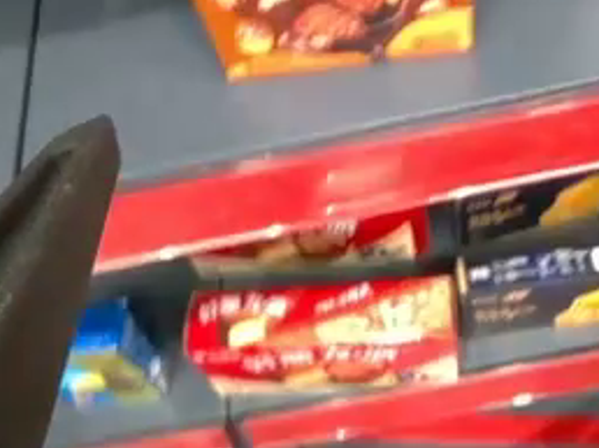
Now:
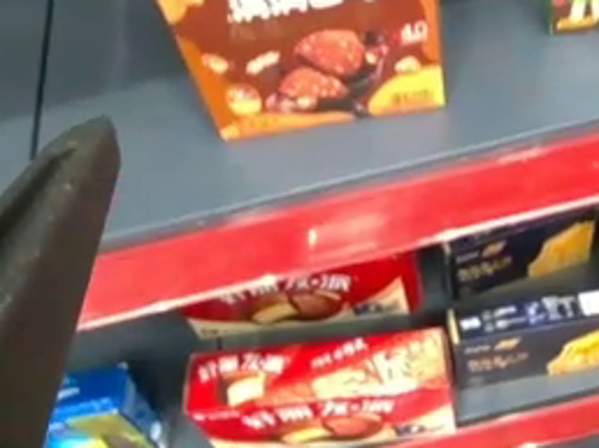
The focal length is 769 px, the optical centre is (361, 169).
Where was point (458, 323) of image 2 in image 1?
[467, 273]
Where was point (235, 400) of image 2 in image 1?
[236, 342]
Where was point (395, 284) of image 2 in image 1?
[403, 228]
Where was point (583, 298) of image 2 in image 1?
[597, 253]
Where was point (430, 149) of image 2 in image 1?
[450, 99]
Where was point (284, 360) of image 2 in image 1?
[287, 304]
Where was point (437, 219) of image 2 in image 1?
[451, 175]
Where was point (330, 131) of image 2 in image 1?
[346, 73]
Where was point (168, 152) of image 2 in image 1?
[171, 89]
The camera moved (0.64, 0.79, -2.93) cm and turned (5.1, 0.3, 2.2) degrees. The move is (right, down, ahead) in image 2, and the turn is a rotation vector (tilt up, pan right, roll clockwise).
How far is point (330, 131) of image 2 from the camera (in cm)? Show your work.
In image 1: (346, 73)
Lens distortion: small
Without the rotation = (346, 73) rotated by (-5.1, -0.3, -2.2) degrees = (340, 143)
Shift in y = 143 - 131 = 12 px
Pixels from centre = 143 - 169 = -26 px
Depth = (focal length * move down - pixels from centre * move ahead) / shift = (769 * 0.79 - (-26) * (-2.93)) / 12 = (607.51 - 76.18) / 12 = 531.33 / 12 = 44.3 cm
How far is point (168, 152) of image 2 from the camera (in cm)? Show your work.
In image 1: (171, 89)
Lens distortion: small
Without the rotation = (171, 89) rotated by (-5.1, -0.3, -2.2) degrees = (166, 165)
Shift in y = 165 - 152 = 13 px
Pixels from centre = 165 - 169 = -4 px
Depth = (focal length * move down - pixels from centre * move ahead) / shift = (769 * 0.79 - (-4) * (-2.93)) / 13 = (607.51 - 11.72) / 13 = 595.79 / 13 = 45.8 cm
